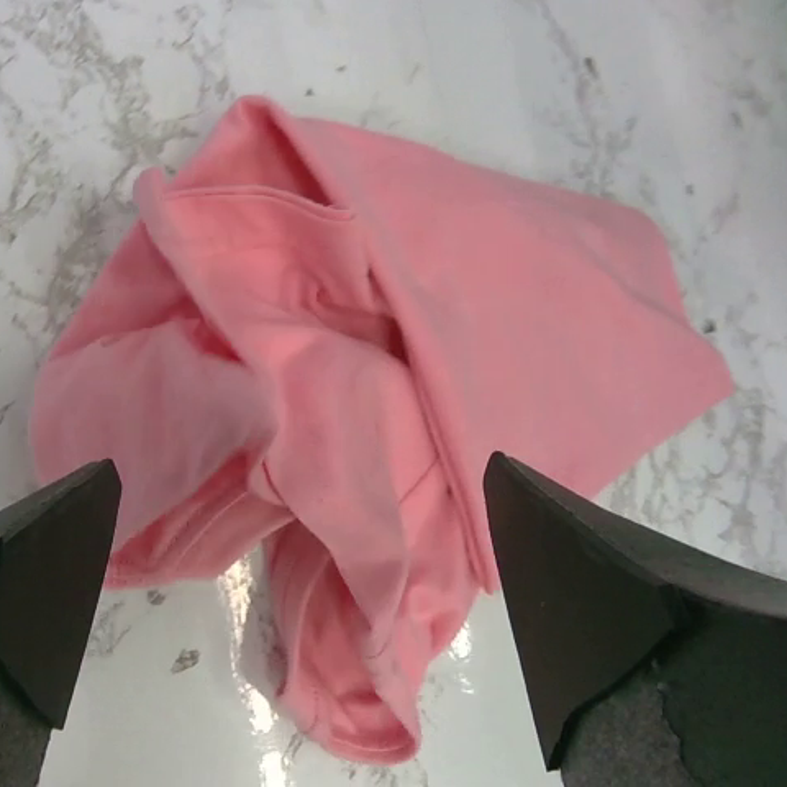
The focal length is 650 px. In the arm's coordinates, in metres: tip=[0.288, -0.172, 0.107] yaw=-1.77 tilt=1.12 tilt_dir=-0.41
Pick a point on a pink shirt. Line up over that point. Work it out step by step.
Pink shirt: pixel (338, 312)
Spot straight below the gripper: (233, 487)
Gap right in the image ≈ 0.045 m
Gap up in the image ≈ 0.066 m
Image right, in the arm's axes = (cos(yaw), sin(yaw)) = (cos(-1.77), sin(-1.77)) = (-0.198, -0.980)
Image up, in the arm's axes = (-sin(yaw), cos(yaw)) = (0.980, -0.198)
Move = gap right * image right + gap up * image up = 0.045 * (-0.198, -0.980) + 0.066 * (0.980, -0.198) = (0.056, -0.057) m
Goal = tip + move = (0.288, -0.172) + (0.056, -0.057) = (0.344, -0.229) m
Length of the move = sqrt(0.056^2 + (-0.057)^2) = 0.080 m
Lined up already (within 0.02 m)? 0.080 >= 0.02, so no
